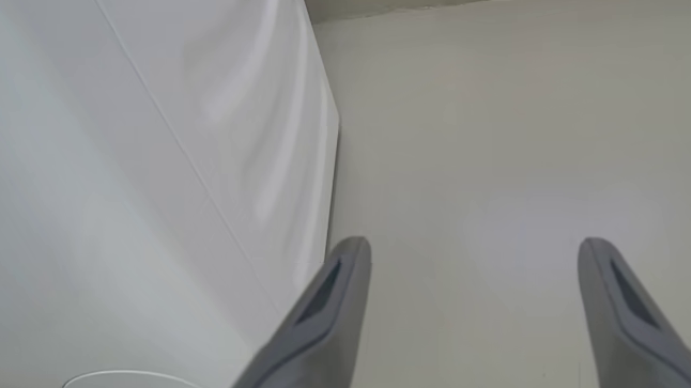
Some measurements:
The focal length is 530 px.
Question: Looking at this photo, is the spot at <470, 300> or the spot at <424, 77> farther from where the picture was taken?
Answer: The spot at <424, 77>

Question: Looking at this photo, is the spot at <144, 93> or the spot at <585, 188> farther from where the picture was taken?
Answer: The spot at <585, 188>

Question: Looking at this photo, is the spot at <403, 301> or the spot at <541, 113> farther from where the picture was taken?
Answer: The spot at <541, 113>

Question: The spot at <206, 30> — depth?
Answer: 14.4 in

Question: Next, the distance between the spot at <144, 93> and the spot at <541, 113>.
Answer: 20.6 in

Question: I'm wondering how far the spot at <403, 301> is from the spot at <470, 300>.
Answer: 2.6 in

Question: How far would I have to move to get from the spot at <585, 188> to the spot at <206, 30> in a straight line?
Answer: 16.5 in

